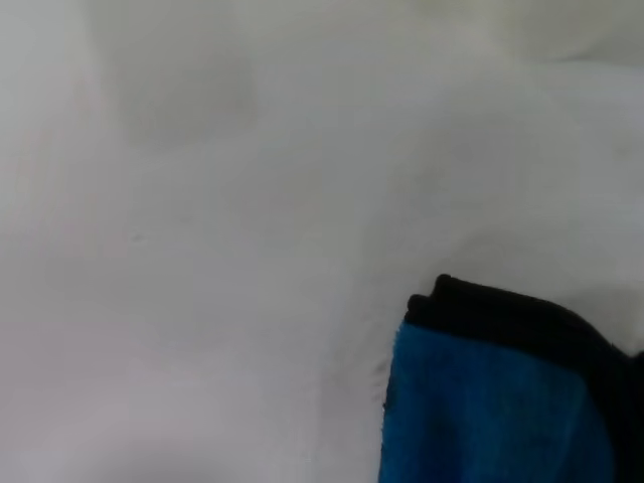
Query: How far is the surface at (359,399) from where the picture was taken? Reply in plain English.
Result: The distance between the lens and the surface at (359,399) is 0.197 meters.
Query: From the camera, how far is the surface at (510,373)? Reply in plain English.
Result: The z-distance from the camera to the surface at (510,373) is 0.193 meters.
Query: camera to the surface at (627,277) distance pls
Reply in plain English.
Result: The range from the camera to the surface at (627,277) is 0.202 meters.
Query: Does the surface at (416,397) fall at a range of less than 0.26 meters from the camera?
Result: Yes.
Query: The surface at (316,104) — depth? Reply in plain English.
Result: The distance from the camera to the surface at (316,104) is 0.219 meters.
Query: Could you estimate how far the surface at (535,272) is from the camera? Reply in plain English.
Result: From where the picture was taken, the surface at (535,272) is about 0.203 meters away.
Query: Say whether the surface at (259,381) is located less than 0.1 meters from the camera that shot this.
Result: No.
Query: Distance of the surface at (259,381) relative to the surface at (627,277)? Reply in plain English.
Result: distance from the surface at (627,277) to the surface at (259,381) is roughly 0.125 meters
